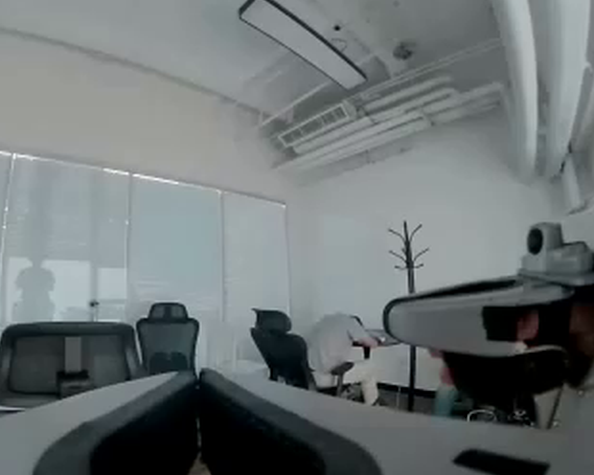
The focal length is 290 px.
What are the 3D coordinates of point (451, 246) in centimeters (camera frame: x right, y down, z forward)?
(162.4, 8.5, 308.3)

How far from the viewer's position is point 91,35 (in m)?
1.804

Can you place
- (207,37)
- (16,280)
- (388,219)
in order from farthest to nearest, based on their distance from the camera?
(388,219) > (207,37) > (16,280)

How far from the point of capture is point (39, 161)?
1761 millimetres

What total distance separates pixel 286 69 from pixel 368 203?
6.086ft

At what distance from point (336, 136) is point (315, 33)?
167.5 cm

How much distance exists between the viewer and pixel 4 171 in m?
1.519

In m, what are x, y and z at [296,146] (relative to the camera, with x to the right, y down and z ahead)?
(0.018, -1.150, 3.662)

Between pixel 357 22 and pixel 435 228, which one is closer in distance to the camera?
pixel 357 22

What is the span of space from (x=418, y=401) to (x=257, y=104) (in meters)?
3.807

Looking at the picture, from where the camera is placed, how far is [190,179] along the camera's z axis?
9.796 ft

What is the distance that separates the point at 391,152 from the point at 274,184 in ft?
5.174

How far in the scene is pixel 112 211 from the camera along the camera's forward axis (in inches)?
88.36

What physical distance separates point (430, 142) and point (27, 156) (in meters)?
4.137

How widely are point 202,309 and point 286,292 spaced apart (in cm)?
136.5

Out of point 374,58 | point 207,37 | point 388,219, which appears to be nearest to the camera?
point 207,37

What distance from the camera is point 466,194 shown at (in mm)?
3055

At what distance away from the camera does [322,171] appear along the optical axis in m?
4.232

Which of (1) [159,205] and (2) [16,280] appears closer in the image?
(2) [16,280]

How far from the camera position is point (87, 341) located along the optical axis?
0.468 metres

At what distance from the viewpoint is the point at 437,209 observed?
10.583ft

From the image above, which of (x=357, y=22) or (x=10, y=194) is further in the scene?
(x=357, y=22)

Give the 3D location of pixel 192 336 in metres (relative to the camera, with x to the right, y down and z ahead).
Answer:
(-0.840, 0.843, 2.238)
